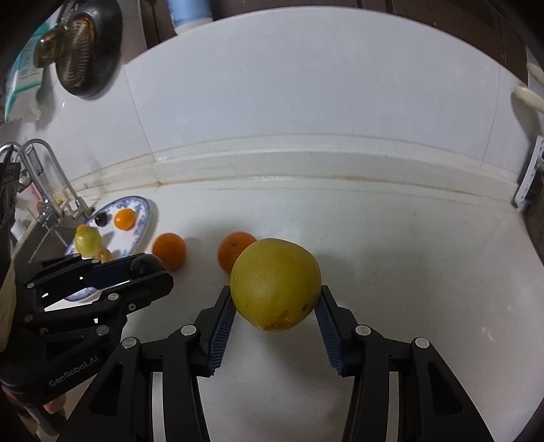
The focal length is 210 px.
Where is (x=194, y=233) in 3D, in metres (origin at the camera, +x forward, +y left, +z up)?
(0.247, 0.099, 0.001)

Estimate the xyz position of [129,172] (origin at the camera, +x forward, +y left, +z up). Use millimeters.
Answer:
(347, 304, 128)

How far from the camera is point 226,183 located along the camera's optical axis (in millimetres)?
318

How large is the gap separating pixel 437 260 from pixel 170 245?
0.927ft

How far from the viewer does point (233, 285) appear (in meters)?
0.106

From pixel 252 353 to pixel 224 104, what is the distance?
298mm

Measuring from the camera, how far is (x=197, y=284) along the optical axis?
195mm

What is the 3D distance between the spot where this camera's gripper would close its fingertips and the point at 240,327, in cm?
6.0

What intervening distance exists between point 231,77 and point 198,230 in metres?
0.209

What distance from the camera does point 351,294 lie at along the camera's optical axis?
0.170 metres

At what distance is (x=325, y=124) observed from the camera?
249 millimetres

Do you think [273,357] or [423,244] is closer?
[273,357]

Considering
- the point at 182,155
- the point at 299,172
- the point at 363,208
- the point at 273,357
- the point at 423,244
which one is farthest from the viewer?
the point at 182,155

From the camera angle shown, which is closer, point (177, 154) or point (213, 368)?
point (213, 368)

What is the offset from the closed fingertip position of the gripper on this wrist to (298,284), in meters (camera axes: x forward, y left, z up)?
(-0.034, -0.010, 0.013)

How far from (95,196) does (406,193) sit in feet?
2.252

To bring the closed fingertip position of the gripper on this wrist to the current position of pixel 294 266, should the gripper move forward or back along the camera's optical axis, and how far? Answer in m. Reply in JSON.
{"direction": "back", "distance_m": 0.031}

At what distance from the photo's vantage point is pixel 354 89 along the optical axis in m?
0.204

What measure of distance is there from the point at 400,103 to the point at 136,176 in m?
0.477

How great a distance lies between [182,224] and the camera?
0.263 m

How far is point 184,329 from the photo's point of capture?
76 millimetres

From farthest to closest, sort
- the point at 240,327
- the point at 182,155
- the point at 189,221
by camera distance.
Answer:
the point at 182,155 > the point at 189,221 > the point at 240,327

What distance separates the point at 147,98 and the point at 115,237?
23.1 centimetres

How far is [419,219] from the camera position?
0.219 m

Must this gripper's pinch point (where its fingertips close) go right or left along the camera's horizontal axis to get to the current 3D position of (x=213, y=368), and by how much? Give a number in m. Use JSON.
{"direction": "left", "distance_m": 0.025}

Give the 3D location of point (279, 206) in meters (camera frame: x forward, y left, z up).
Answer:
(0.262, -0.006, 0.034)

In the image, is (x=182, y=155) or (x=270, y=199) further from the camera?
(x=182, y=155)
